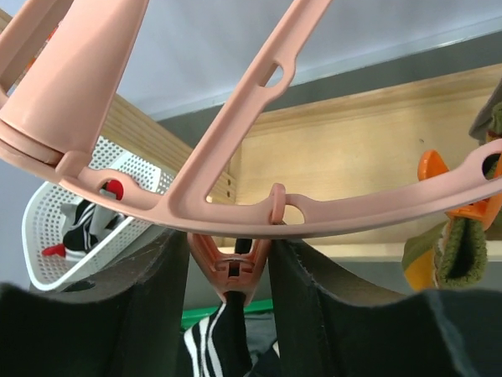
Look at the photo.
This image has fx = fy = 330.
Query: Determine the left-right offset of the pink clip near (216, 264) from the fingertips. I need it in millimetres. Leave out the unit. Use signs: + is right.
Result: -4
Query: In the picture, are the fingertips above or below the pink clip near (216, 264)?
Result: above
